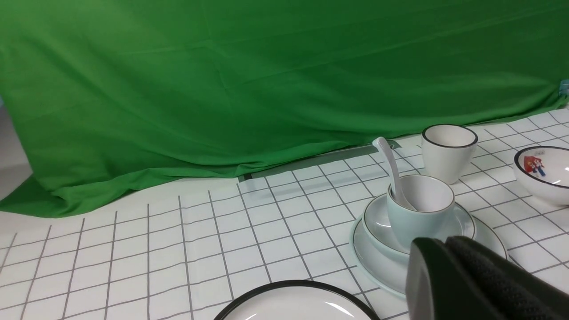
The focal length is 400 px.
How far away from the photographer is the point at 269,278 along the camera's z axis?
1.591 feet

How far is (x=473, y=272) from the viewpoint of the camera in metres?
0.097

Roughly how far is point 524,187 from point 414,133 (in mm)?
219

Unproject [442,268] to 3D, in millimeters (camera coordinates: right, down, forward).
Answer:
(38, 25, 97)

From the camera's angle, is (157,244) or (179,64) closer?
(157,244)

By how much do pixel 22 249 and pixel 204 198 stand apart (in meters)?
0.258

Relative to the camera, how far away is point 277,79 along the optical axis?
663 millimetres

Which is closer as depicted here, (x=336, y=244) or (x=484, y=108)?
(x=336, y=244)

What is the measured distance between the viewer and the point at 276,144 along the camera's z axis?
0.713m

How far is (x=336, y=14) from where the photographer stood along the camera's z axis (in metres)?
0.640

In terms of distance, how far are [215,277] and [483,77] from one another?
60.7 cm

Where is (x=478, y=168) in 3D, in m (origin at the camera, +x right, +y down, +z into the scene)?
(0.314, 0.006, 0.658)

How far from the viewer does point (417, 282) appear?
109mm

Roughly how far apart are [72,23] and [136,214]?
11.28 inches

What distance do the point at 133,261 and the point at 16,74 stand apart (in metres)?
0.319

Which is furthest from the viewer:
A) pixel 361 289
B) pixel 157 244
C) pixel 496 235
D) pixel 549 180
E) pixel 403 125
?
pixel 403 125

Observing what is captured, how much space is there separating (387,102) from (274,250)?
14.45 inches

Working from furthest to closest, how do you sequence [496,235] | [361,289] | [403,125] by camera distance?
1. [403,125]
2. [496,235]
3. [361,289]

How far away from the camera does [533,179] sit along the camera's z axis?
0.541m

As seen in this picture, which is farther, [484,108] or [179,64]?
[484,108]

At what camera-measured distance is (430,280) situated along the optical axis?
3.75 inches

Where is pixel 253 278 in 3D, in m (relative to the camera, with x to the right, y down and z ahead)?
(-0.039, 0.138, 0.488)

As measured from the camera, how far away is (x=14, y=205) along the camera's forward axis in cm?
65.5
